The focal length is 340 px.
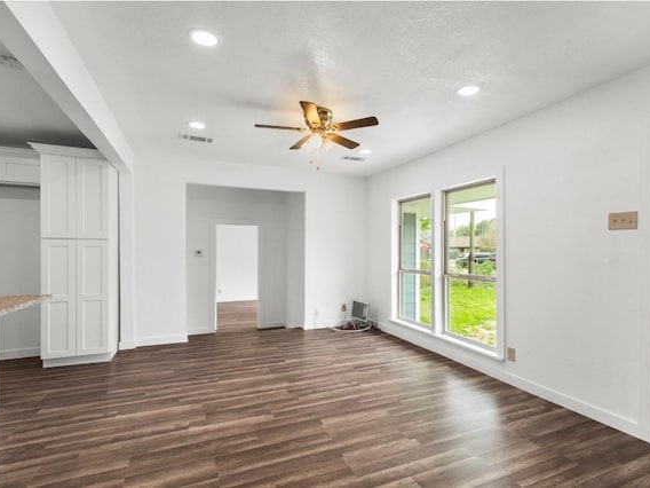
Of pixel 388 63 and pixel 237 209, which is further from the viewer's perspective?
pixel 237 209

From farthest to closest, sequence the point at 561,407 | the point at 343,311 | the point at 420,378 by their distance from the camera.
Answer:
the point at 343,311 > the point at 420,378 > the point at 561,407

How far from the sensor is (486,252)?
3958 millimetres

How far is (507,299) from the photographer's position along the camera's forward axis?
352 cm

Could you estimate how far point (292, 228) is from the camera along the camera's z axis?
6397 millimetres

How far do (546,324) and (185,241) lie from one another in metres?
5.04

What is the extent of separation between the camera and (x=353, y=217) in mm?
6217

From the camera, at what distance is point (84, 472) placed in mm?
2140

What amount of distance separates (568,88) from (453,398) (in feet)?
9.36

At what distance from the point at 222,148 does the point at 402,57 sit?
2.94 meters

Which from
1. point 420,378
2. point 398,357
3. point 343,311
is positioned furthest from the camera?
point 343,311

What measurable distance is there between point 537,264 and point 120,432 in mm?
3802

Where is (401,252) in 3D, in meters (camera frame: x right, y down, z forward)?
(1.27, 0.14, 5.65)

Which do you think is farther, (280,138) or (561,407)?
(280,138)

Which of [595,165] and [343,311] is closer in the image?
[595,165]

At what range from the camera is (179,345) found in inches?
197

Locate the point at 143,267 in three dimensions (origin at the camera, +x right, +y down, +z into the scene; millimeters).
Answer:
(-2538, 329, 4902)

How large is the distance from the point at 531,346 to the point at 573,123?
207 centimetres

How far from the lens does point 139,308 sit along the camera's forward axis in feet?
16.0

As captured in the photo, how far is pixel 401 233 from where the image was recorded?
566 centimetres

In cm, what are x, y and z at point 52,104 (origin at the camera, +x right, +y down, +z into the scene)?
(-259, -132, 335)

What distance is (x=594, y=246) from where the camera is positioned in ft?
9.02

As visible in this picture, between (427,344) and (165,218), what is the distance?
163 inches
